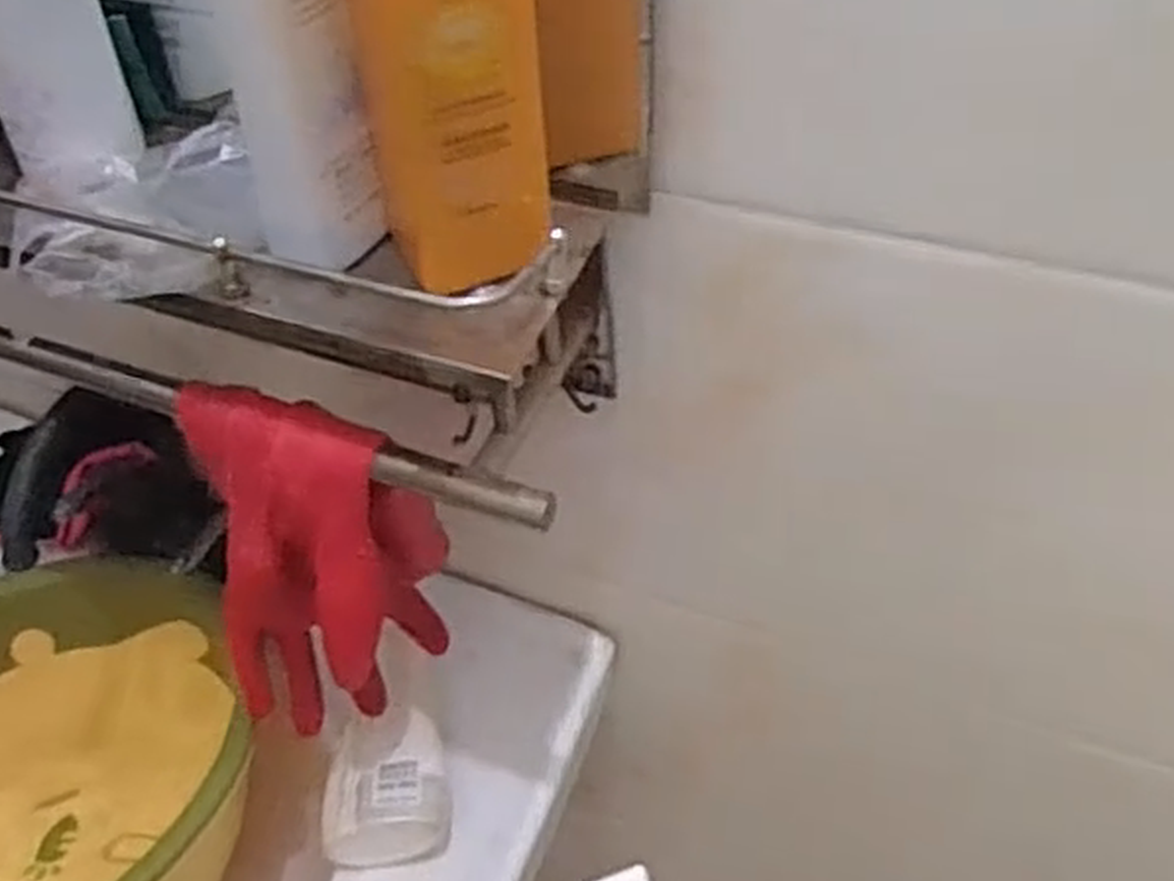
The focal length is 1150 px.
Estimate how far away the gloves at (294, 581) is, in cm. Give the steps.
Opposite edges: (229, 386), (310, 736)
Actual size ≈ 19.3 cm
Size in the image = √((310 - 229)² + (736 - 386)²) = 359 px
Distance from the camera = focal length × actual size / size in the image = 1150 × 19.3 / 359 = 61.8 cm
